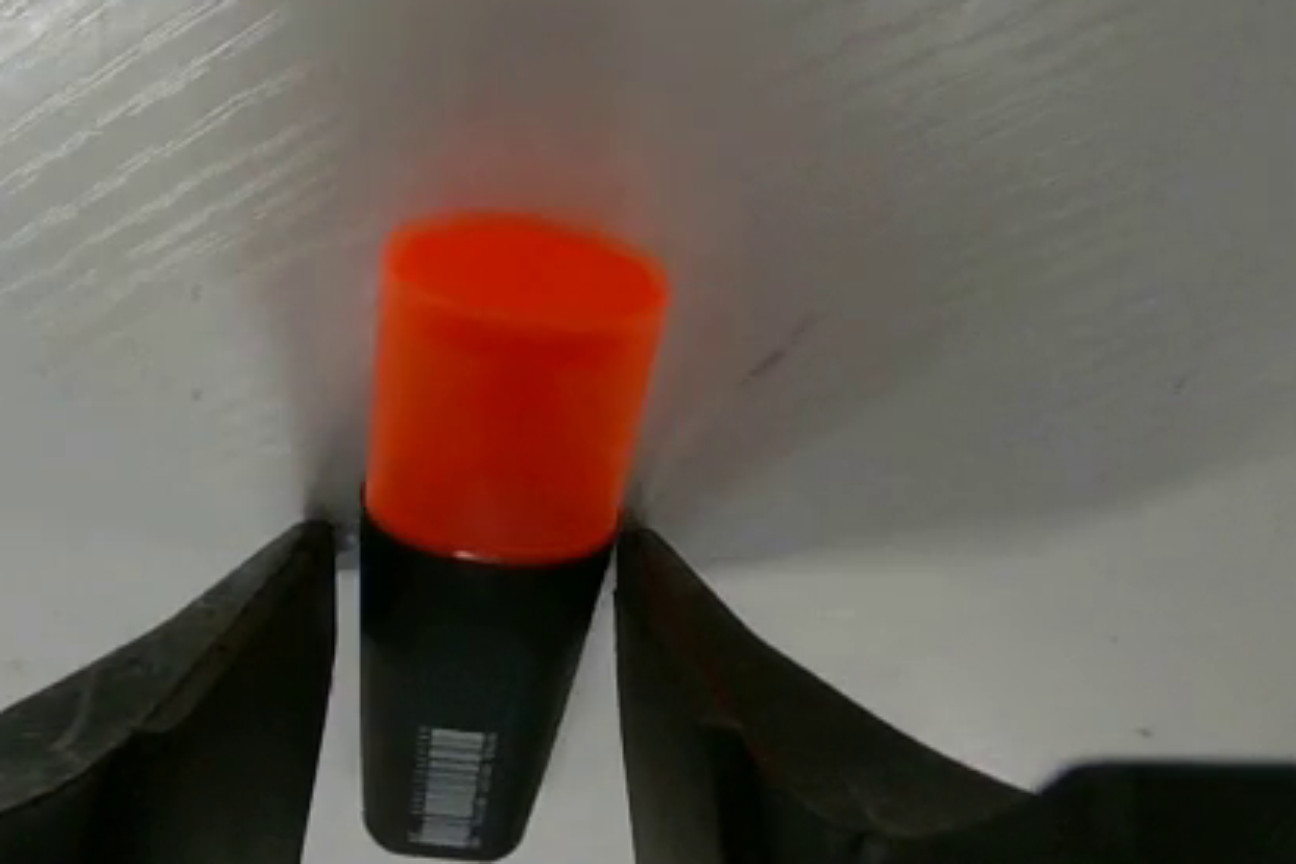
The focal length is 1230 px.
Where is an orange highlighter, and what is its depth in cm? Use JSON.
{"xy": [524, 320], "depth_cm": 10.9}
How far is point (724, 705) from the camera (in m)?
0.090
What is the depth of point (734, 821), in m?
0.068
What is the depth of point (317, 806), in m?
0.186
